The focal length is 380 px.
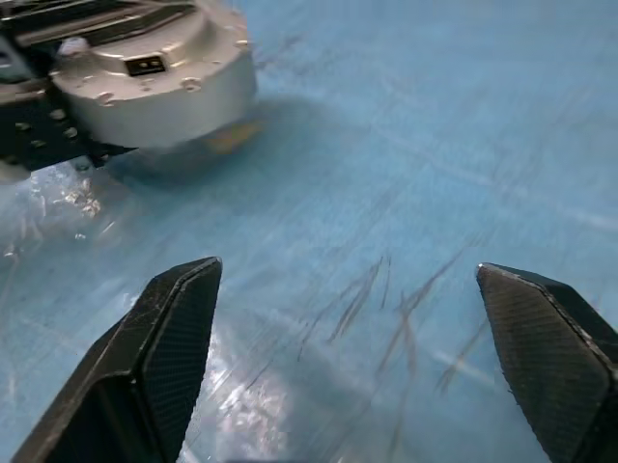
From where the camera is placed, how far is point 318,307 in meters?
0.137

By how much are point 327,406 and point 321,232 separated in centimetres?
7.0

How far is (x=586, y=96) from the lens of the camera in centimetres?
17.1

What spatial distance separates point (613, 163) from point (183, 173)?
0.645 feet

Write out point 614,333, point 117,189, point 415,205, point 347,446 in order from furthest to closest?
point 117,189
point 415,205
point 347,446
point 614,333

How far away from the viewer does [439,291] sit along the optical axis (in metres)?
0.129

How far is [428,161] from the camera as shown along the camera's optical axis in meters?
0.171

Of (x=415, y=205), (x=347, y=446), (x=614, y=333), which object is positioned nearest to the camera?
(x=614, y=333)

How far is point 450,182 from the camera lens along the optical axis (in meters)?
0.160

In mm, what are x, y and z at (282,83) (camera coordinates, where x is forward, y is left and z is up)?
(250, 14, 99)

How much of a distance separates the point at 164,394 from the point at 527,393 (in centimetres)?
7.2

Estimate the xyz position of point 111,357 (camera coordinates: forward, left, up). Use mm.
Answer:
(61, 31, -20)

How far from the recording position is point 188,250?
171 mm

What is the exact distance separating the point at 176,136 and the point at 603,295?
0.175 m

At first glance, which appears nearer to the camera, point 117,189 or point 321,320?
point 321,320

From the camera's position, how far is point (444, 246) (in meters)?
0.141

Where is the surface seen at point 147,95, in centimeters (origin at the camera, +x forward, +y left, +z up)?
(15.4, 6.4, 5.7)

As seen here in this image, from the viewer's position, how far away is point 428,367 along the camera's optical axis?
115mm

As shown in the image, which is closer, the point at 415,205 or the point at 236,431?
the point at 236,431

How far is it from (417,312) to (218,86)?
12.6 cm

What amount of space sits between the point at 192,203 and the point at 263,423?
0.115 metres

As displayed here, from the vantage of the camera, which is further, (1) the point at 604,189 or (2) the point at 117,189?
(2) the point at 117,189

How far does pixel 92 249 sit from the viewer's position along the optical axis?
0.186m
